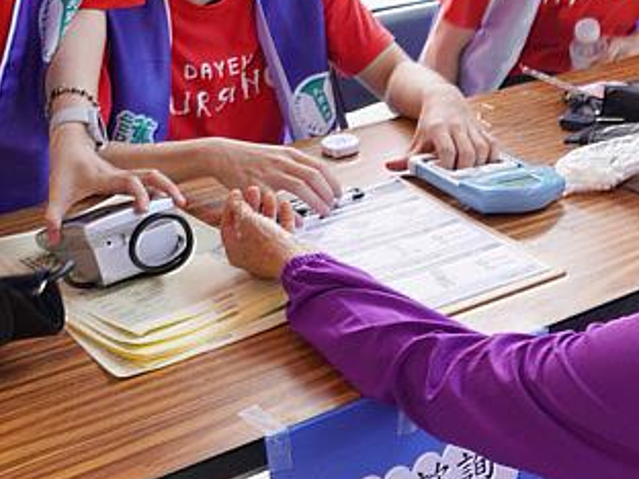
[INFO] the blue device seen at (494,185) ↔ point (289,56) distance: 0.44 meters
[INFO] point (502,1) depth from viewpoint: 1.81 meters
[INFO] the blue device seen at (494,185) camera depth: 1.28 meters
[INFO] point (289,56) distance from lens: 1.65 meters
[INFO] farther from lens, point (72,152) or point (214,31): point (214,31)
